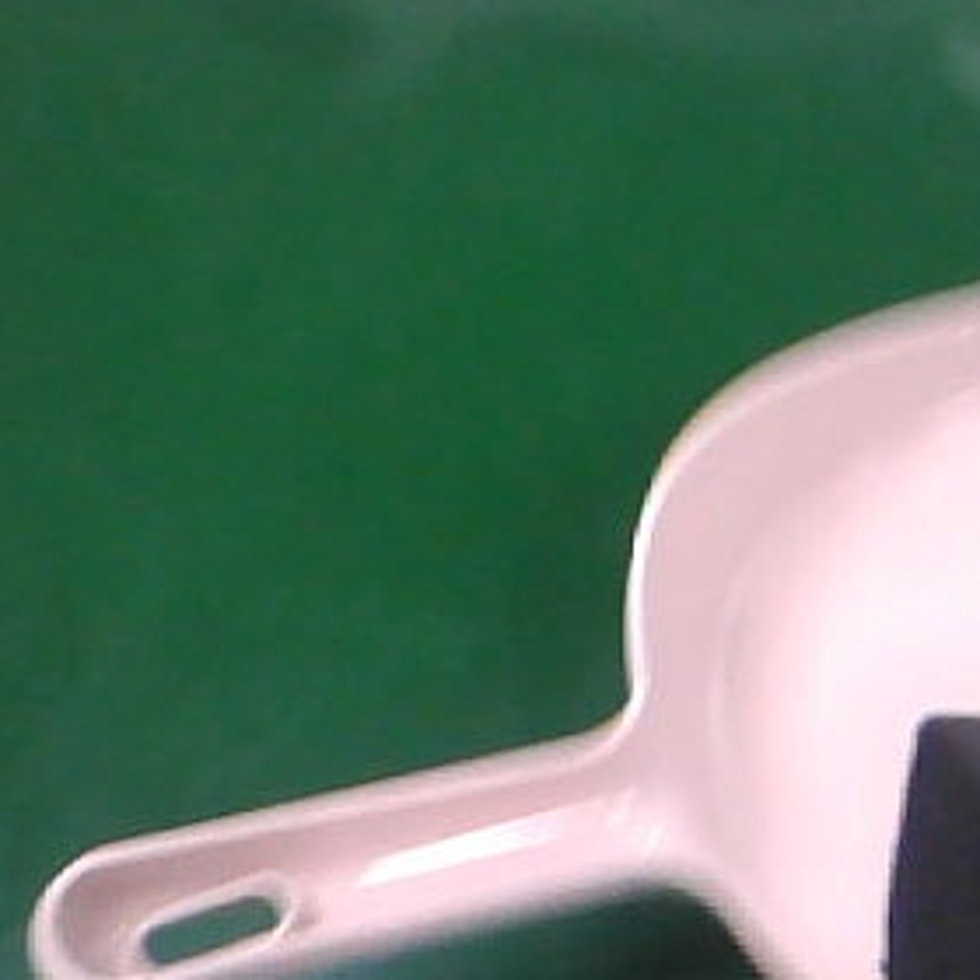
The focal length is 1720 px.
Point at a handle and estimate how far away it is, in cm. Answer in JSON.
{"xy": [299, 887], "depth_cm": 32.9}
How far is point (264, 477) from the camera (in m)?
0.492
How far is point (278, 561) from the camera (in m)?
0.473
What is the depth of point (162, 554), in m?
0.483
